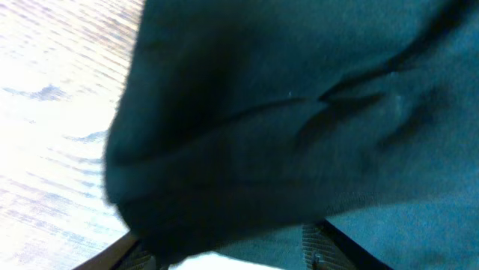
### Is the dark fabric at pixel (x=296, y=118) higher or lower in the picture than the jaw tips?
higher

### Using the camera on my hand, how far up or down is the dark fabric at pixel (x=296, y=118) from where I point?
up: 3.1 centimetres

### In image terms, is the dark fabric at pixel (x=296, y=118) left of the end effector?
no

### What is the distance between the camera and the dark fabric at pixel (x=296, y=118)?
11.0 centimetres

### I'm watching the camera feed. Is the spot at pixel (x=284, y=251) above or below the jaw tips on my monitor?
below

